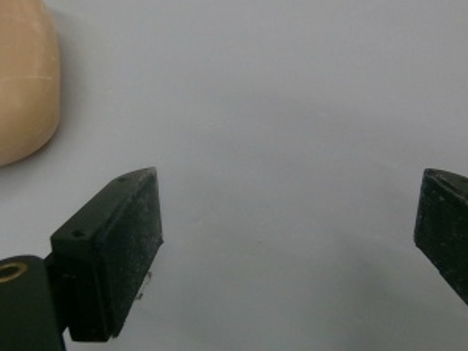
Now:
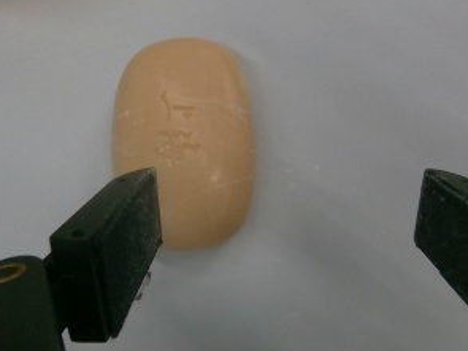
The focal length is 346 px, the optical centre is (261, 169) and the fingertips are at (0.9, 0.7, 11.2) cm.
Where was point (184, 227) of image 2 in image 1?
out of view
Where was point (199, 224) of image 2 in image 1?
out of view
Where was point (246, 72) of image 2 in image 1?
[58, 19]
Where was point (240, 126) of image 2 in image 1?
[34, 34]
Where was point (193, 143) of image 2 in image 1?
out of view
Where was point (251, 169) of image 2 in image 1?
[53, 73]
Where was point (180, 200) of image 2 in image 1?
out of view
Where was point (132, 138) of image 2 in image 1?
out of view
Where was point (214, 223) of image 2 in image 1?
[3, 117]
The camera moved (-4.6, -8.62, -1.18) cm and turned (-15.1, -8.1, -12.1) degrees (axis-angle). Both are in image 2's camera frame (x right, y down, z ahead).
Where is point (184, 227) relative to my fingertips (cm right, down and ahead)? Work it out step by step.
Same point in image 1: out of view, so can't triangulate
Depth: about 12.9 cm
Right of the camera = (x - centre x) * depth / focal length = (184 - 261) * 12.9 / 346 = -2.9 cm
Down from the camera = (y - centre y) * depth / focal length = (227 - 169) * 12.9 / 346 = 2.2 cm
Offset = (right, down, depth) - fingertips = (-2.9, 2.2, 12.9) - (0.9, 0.7, 11.2) = (-3.8, 1.5, 1.7) cm
Is that point where the fingertips would close? no
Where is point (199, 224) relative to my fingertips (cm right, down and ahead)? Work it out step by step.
Same point in image 1: out of view, so can't triangulate
Depth: about 12.9 cm
Right of the camera = (x - centre x) * depth / focal length = (199 - 261) * 12.9 / 346 = -2.3 cm
Down from the camera = (y - centre y) * depth / focal length = (224 - 169) * 12.9 / 346 = 2.1 cm
Offset = (right, down, depth) - fingertips = (-2.3, 2.1, 12.9) - (0.9, 0.7, 11.2) = (-3.2, 1.4, 1.7) cm
Is that point where the fingertips would close? no
